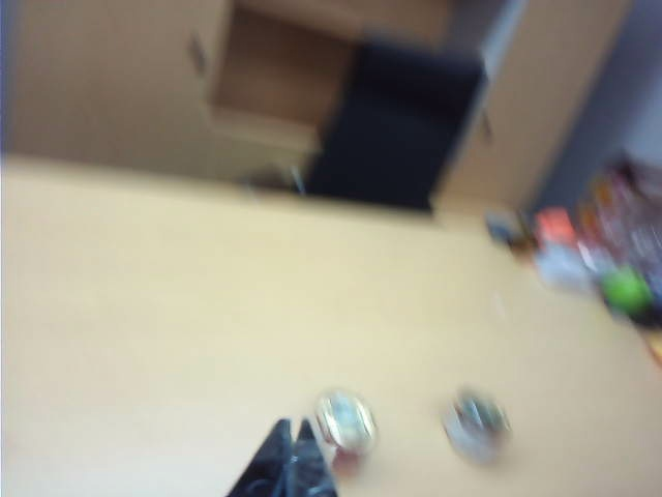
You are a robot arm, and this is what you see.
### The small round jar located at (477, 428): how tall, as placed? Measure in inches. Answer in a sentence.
I'd say 1.5 in.

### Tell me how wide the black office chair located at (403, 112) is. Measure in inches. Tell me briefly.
Roughly 15.4 in.

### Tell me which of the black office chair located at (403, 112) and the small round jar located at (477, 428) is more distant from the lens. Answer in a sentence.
My answer is the black office chair.

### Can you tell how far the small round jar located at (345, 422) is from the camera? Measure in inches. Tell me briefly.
16.6 in or so.

